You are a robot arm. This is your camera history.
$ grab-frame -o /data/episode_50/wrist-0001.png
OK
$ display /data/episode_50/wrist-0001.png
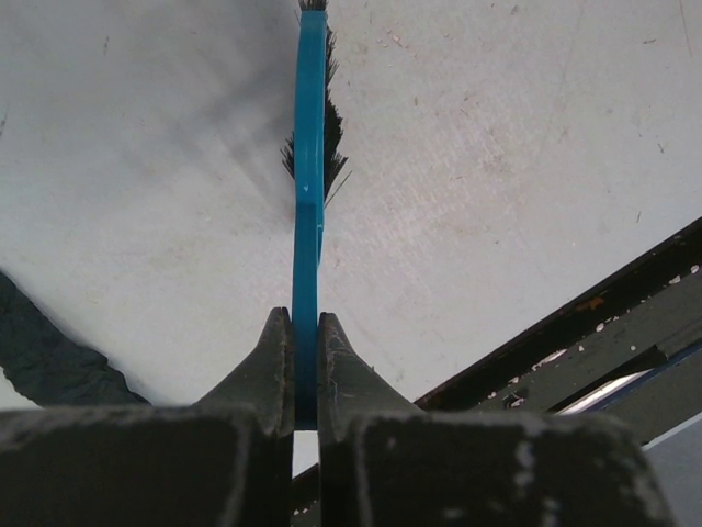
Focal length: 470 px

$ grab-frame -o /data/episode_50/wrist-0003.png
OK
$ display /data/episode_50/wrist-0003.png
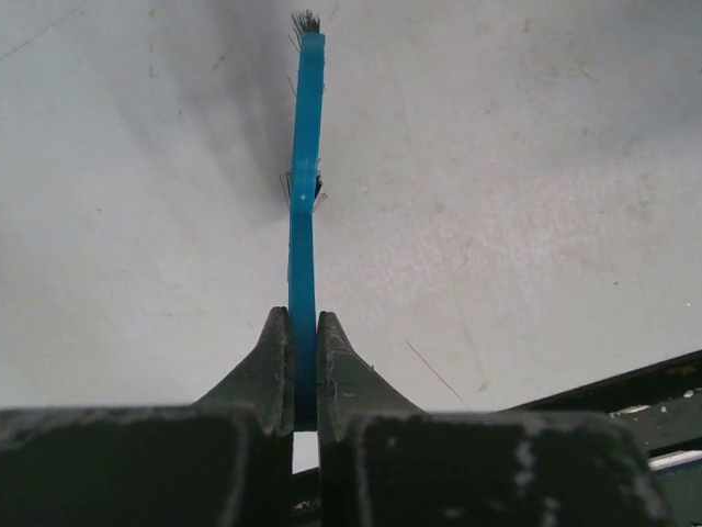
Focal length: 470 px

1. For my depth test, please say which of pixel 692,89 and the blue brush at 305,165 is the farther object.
Pixel 692,89.
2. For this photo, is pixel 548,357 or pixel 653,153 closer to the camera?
Pixel 653,153.
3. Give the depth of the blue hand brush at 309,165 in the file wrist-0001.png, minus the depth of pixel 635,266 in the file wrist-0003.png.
-13.3 centimeters.
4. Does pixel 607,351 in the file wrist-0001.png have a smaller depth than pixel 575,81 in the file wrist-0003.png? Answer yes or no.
No.
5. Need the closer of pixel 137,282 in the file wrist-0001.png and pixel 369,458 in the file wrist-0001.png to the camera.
Pixel 369,458 in the file wrist-0001.png.
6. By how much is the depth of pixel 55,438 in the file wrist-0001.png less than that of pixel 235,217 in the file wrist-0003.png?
22.8 centimeters.
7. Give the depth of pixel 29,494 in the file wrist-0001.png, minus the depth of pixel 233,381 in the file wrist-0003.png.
-5.8 centimeters.
